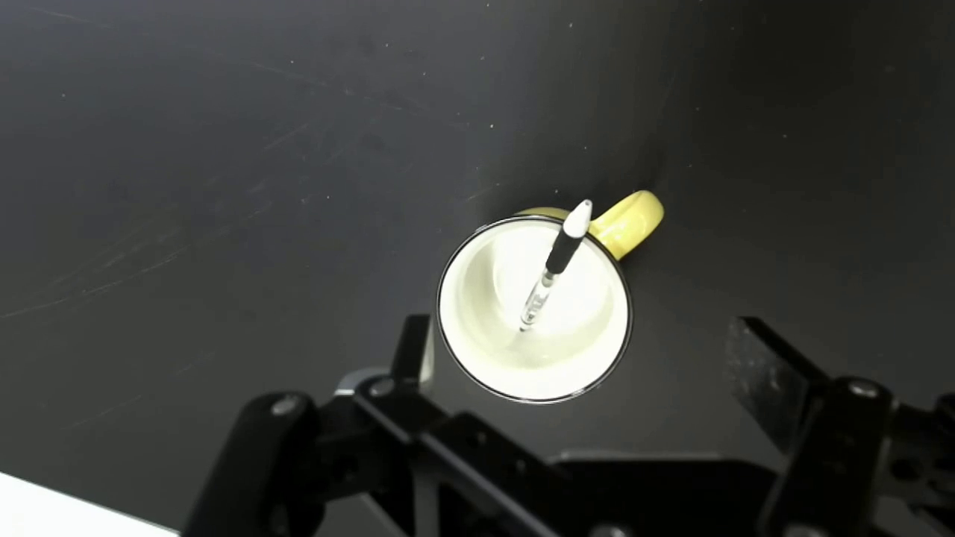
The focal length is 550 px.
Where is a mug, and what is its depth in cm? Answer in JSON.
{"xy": [542, 364], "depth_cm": 29.7}
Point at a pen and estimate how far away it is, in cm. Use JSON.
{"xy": [575, 226], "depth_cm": 23.4}
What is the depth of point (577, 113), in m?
0.324
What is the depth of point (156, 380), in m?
0.435
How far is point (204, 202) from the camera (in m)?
0.388
